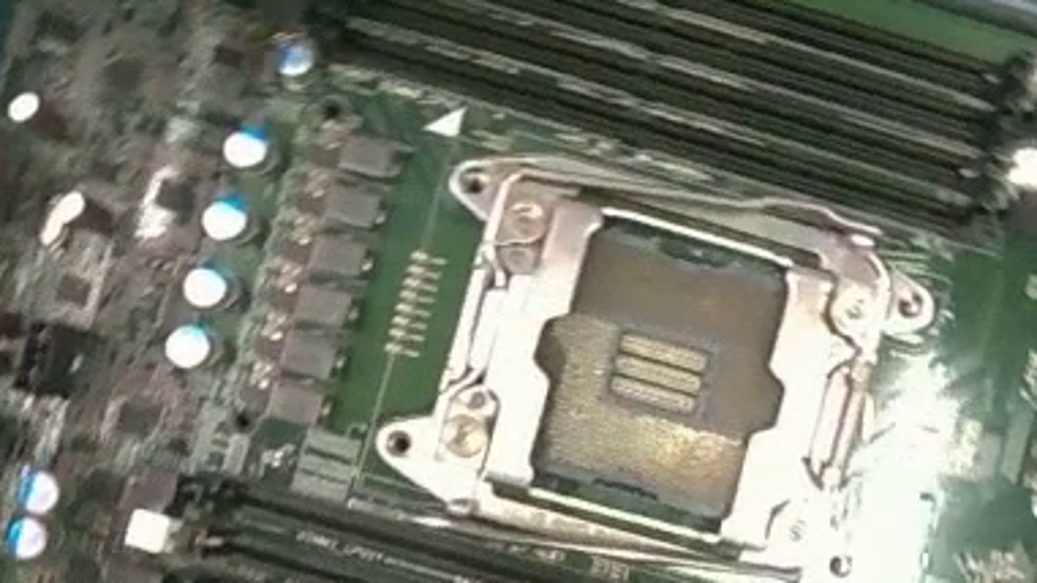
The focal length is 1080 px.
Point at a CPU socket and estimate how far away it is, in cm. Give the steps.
Pixel: (662, 352)
Endpoints: (461, 314), (863, 425)
Apparent size = sqrt((863 - 461)^2 + (425 - 314)^2) = 417 px
Real size ≈ 8.5 cm
Depth = focal length * real size / apparent size = 1080 * 8.5 / 417 = 22.0 cm
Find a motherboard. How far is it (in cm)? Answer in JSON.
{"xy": [534, 339], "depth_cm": 21.3}
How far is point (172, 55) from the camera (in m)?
0.220
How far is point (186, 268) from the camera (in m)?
0.219
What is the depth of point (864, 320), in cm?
21.8
